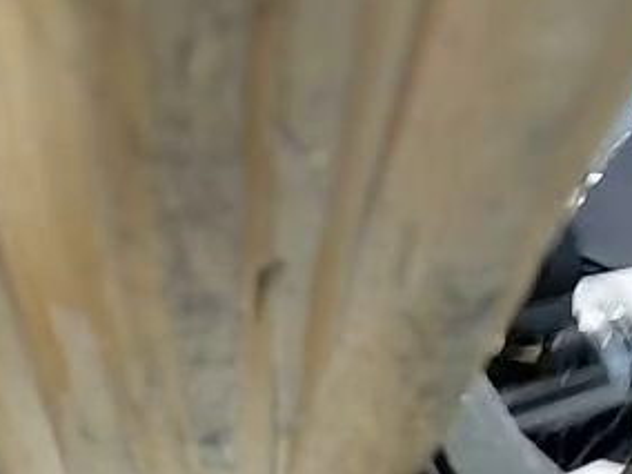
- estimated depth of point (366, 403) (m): 0.05
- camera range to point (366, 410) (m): 0.05
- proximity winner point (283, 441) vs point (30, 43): point (30, 43)
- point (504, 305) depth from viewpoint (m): 0.05
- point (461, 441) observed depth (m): 0.07
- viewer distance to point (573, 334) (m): 0.28
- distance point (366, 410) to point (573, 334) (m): 0.25
